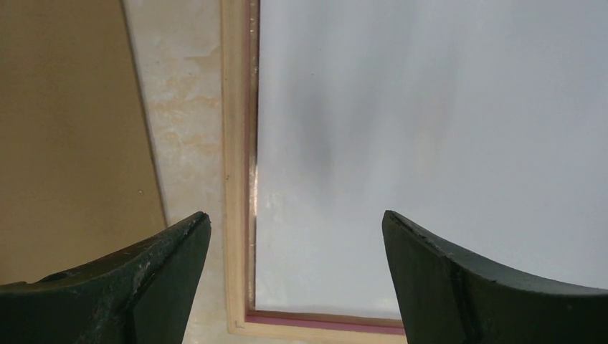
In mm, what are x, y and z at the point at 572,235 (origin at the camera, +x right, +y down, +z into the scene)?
(209, 48, 238)

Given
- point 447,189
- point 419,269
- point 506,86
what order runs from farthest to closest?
point 447,189
point 506,86
point 419,269

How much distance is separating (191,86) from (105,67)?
60 millimetres

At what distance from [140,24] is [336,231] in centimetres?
20.3

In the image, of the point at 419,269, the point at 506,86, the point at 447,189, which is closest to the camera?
the point at 419,269

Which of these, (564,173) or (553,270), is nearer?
(564,173)

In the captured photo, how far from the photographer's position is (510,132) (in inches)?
8.49

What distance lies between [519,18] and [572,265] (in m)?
0.197

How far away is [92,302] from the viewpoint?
65mm

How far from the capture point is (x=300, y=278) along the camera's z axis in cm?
26.2

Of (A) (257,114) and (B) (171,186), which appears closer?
(A) (257,114)

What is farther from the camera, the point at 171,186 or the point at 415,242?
the point at 171,186

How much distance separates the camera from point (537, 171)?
22.3 cm

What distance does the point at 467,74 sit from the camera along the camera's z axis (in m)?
0.205

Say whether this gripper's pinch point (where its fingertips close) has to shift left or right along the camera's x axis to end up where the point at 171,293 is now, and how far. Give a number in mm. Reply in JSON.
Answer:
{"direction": "left", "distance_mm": 41}

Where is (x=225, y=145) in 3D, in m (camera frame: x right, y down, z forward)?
(-0.055, -0.020, 0.218)

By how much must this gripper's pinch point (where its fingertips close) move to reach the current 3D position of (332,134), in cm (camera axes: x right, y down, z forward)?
(2.4, -4.9, 7.3)

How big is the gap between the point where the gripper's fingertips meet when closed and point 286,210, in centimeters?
9.5

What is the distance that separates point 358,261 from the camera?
0.834ft

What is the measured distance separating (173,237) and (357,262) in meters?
0.180

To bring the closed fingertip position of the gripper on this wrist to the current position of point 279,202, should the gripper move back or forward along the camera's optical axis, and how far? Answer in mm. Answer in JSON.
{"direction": "forward", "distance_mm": 92}

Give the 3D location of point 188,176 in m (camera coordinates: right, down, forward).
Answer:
(-0.089, 0.002, 0.238)

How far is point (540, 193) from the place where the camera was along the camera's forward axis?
0.750 feet

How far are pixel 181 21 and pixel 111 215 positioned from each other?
6.32 inches

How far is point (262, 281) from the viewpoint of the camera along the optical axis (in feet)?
0.867

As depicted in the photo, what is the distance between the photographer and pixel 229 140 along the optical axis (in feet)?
0.704

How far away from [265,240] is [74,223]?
0.522 ft
